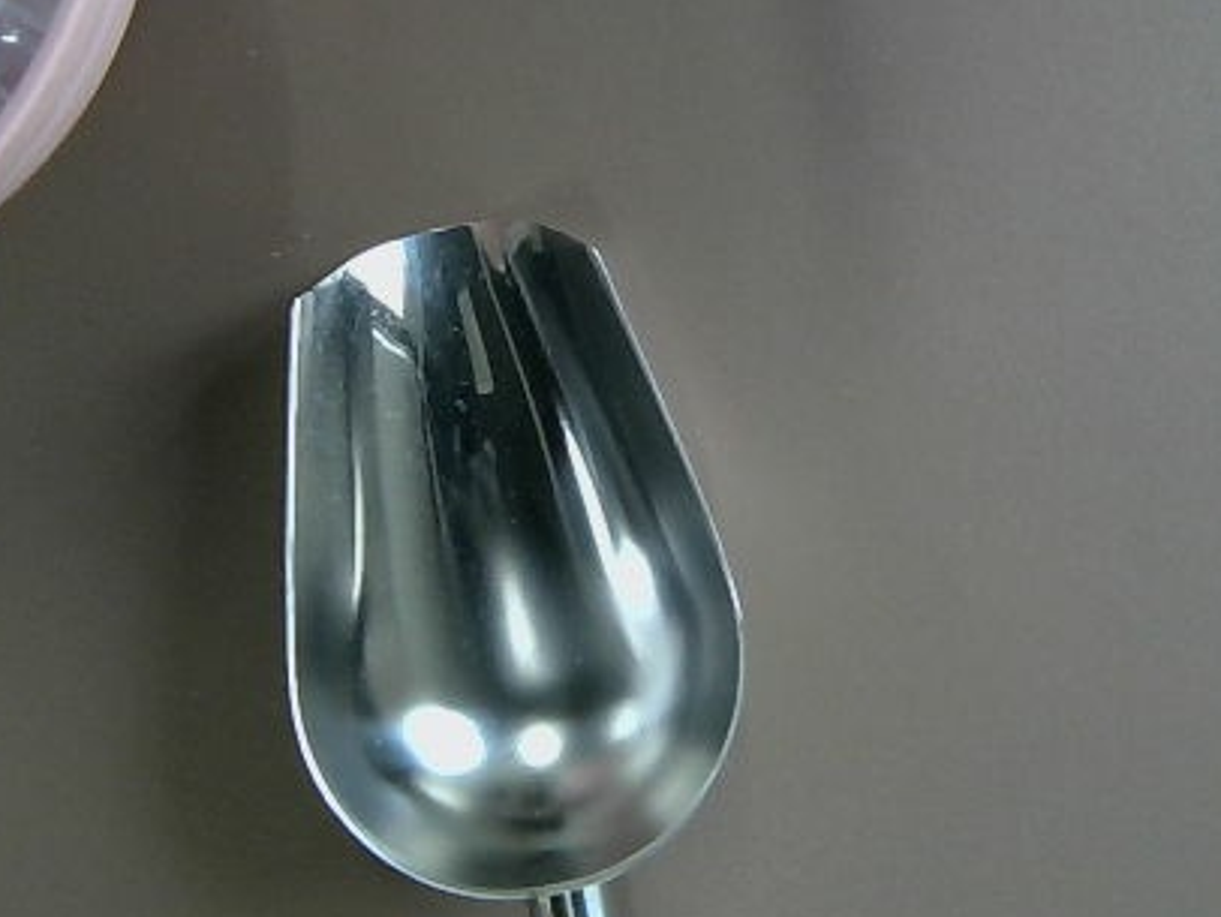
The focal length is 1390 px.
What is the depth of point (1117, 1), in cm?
33.6
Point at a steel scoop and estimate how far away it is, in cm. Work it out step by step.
Position in the image: (509, 596)
Endpoints: (293, 679), (738, 668)
Size in the image = sqrt((738 - 293)^2 + (679 - 668)^2) = 445 px
True size ≈ 9.7 cm
Depth = focal length * true size / size in the image = 1390 * 9.7 / 445 = 30.3 cm
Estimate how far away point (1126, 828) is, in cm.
35.1
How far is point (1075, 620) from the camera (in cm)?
34.6
